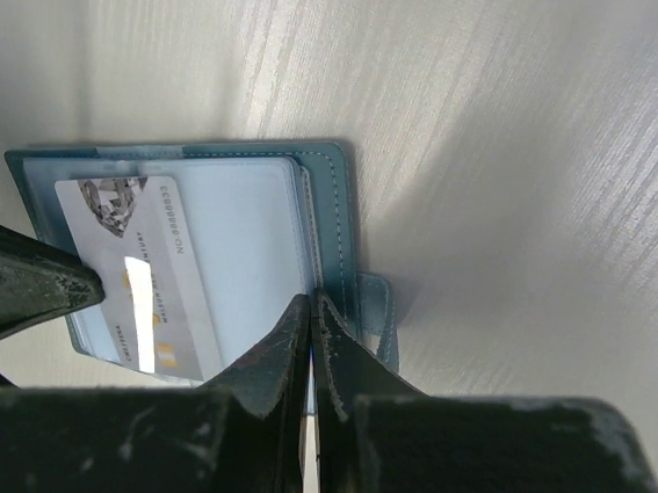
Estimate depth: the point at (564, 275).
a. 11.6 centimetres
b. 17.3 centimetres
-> a
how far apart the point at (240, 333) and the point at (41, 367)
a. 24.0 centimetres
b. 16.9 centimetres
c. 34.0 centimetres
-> b
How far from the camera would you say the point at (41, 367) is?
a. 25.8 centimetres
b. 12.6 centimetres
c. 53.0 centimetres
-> a
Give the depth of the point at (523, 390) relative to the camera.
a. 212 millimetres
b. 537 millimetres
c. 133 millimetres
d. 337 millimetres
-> c
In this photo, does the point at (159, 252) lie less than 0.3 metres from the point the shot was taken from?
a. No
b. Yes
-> b
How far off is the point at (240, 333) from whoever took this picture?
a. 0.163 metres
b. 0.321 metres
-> a
